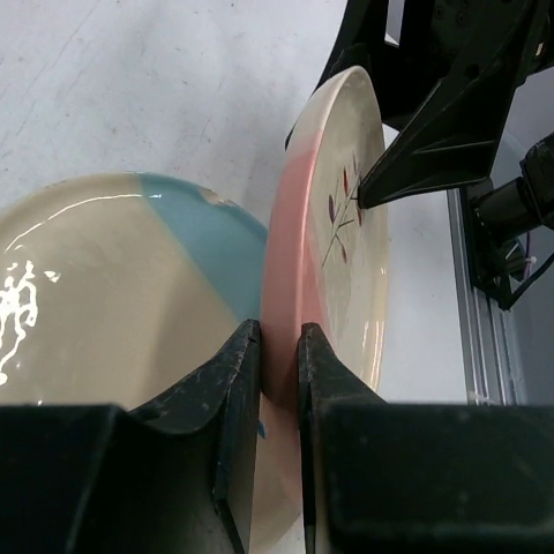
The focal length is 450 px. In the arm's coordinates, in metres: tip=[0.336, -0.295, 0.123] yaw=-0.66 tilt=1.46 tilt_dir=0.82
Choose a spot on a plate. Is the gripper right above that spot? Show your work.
Plate: at (111, 283)
Going straight down, the gripper lands at: (156, 400)
Gap right in the image ~ -0.034 m
Gap up in the image ~ 0.053 m
Image right, in the arm's axes = (cos(yaw), sin(yaw)) = (cos(-0.66), sin(-0.66)) = (0.790, -0.613)
Image up, in the arm's axes = (-sin(yaw), cos(yaw)) = (0.613, 0.790)
Move = gap right * image right + gap up * image up = -0.034 * (0.790, -0.613) + 0.053 * (0.613, 0.790) = (0.006, 0.063) m
Target = tip + move = (0.336, -0.295) + (0.006, 0.063) = (0.342, -0.232) m
Length of the move = sqrt(0.006**2 + 0.063**2) = 0.063 m
Lined up (within 0.02 m)? 0.063 >= 0.02, so no
